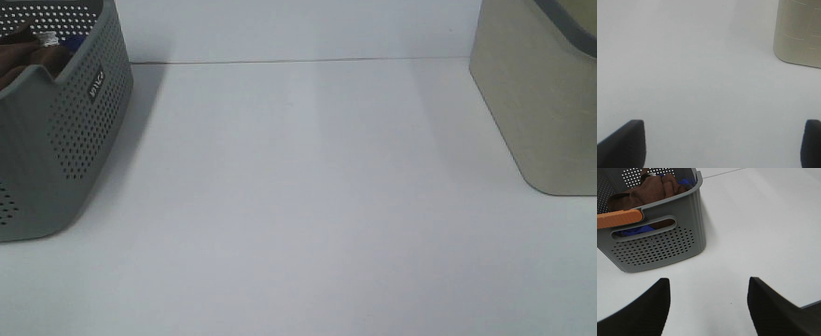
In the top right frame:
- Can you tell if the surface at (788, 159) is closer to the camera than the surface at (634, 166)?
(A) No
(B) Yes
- A
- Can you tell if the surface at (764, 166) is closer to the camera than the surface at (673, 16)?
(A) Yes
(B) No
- A
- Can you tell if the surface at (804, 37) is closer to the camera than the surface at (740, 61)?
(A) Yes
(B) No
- A
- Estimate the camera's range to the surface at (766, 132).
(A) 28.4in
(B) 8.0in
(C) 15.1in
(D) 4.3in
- C
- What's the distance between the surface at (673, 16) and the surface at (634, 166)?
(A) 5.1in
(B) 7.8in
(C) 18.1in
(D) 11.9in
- C
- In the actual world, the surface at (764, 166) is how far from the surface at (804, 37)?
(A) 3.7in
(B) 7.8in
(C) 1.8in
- B
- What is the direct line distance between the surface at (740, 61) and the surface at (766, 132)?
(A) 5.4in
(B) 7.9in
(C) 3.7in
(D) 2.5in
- A
